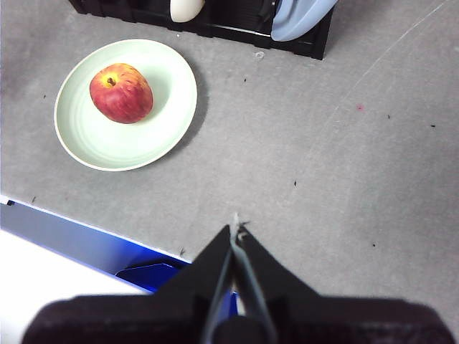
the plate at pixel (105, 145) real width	20cm.
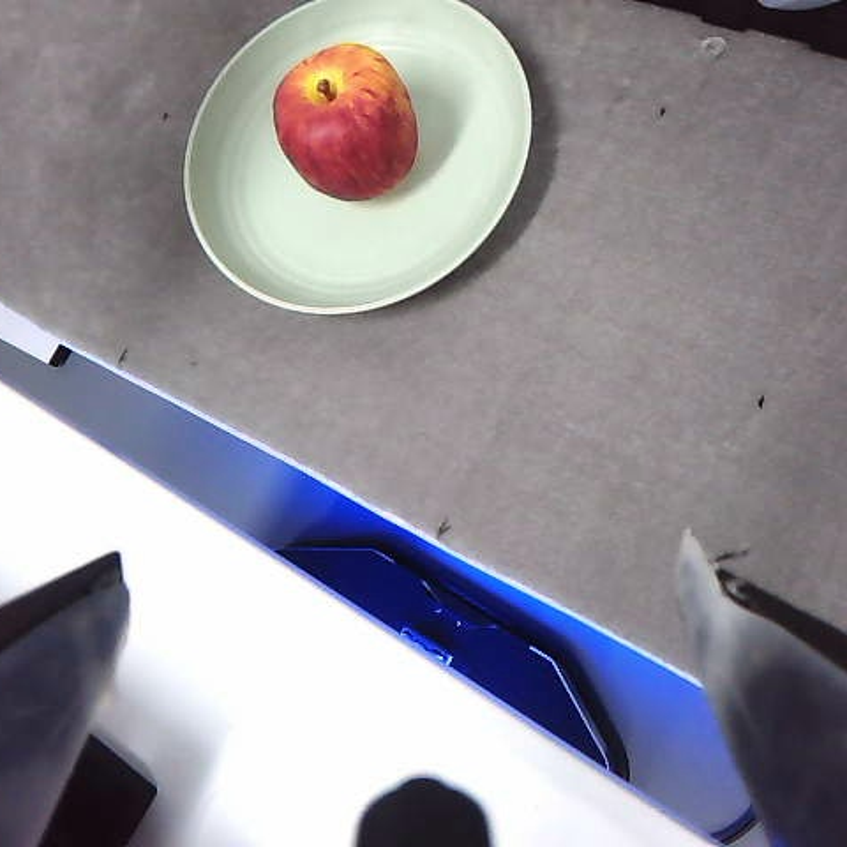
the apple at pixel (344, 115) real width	7cm.
